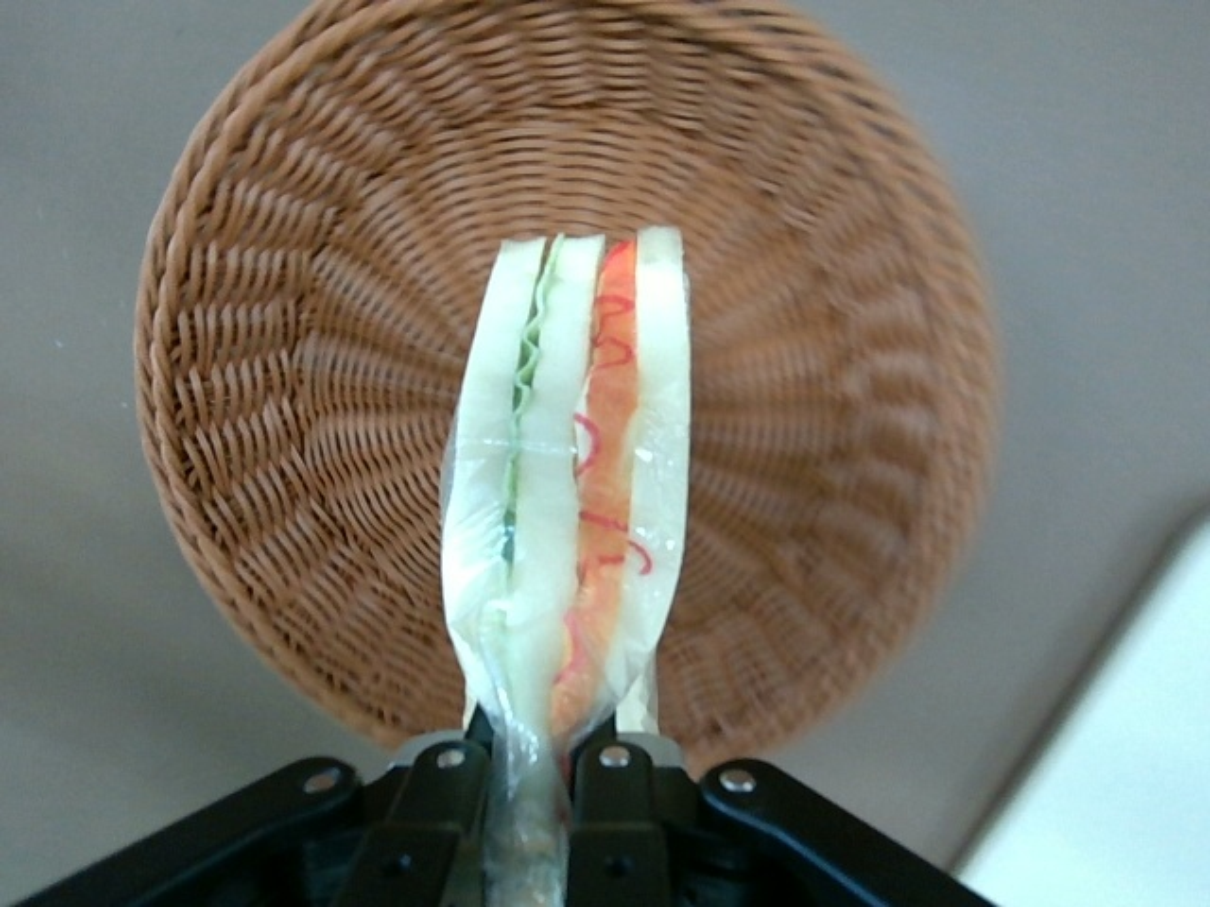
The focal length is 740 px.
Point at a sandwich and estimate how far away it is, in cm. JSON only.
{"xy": [568, 490], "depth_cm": 14.2}
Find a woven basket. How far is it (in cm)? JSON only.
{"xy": [305, 376], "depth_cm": 29.4}
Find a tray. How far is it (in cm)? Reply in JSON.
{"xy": [1146, 758], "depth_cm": 31.7}
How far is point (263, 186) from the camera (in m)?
0.249
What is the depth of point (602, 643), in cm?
13.2
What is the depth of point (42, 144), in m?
0.289
